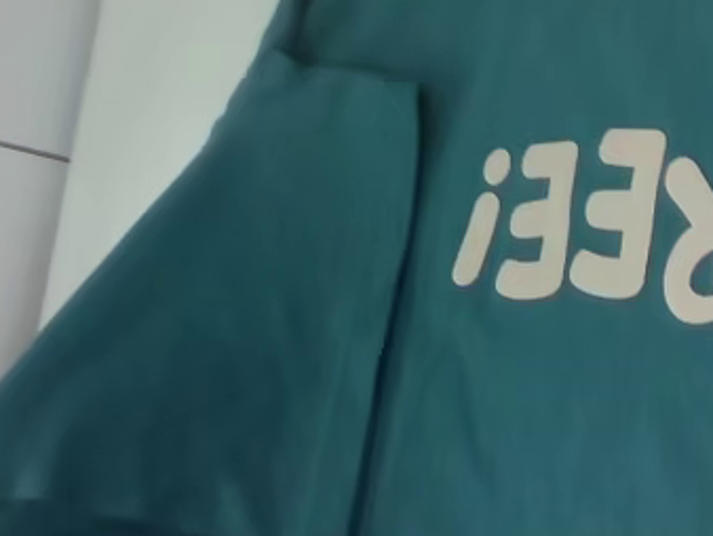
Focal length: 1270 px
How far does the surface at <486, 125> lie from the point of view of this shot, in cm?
47.2 cm from the camera.
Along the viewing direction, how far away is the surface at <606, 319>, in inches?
That's 15.5 in.
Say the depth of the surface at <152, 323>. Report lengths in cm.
About 50.4 cm from the camera.
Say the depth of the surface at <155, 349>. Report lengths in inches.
Roughly 19.8 in from the viewpoint.
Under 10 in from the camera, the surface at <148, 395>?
no
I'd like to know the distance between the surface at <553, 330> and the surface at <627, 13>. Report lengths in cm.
I get 10.7 cm.
